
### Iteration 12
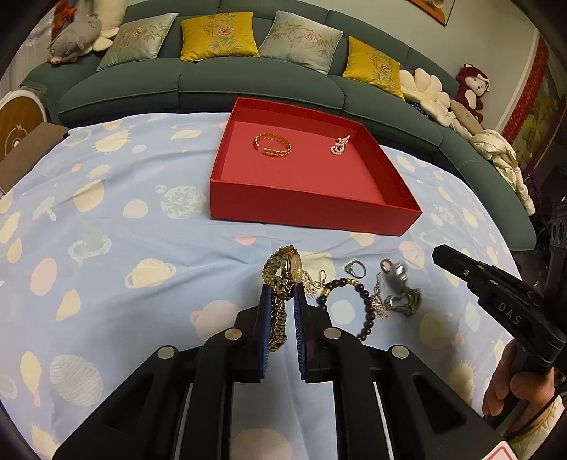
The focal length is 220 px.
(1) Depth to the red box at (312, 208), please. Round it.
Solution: 21 cm or so.
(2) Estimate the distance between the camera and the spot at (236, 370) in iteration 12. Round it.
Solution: 6 cm.
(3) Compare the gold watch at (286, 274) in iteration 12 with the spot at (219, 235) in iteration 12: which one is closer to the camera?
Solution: The gold watch at (286, 274) in iteration 12 sits closer.

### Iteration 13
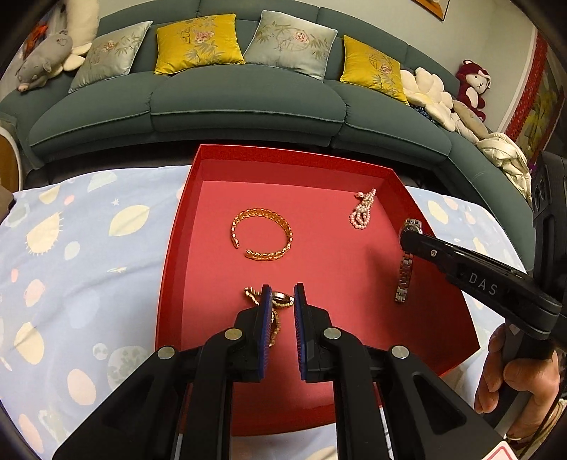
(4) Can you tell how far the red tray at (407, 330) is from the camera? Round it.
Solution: Roughly 17 cm.
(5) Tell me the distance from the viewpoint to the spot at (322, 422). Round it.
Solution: Roughly 9 cm from the viewpoint.
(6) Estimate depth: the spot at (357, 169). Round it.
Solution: The camera is 25 cm from the spot at (357, 169).
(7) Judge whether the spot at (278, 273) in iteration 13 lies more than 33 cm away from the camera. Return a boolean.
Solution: False
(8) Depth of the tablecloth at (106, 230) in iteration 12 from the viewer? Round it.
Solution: Close to 17 cm.
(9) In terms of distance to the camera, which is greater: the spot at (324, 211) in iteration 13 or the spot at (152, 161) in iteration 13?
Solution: The spot at (152, 161) in iteration 13 is further.
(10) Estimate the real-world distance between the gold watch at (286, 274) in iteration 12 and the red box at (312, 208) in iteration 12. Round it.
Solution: About 10 cm apart.
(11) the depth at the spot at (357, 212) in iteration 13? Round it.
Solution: It's 25 cm away.
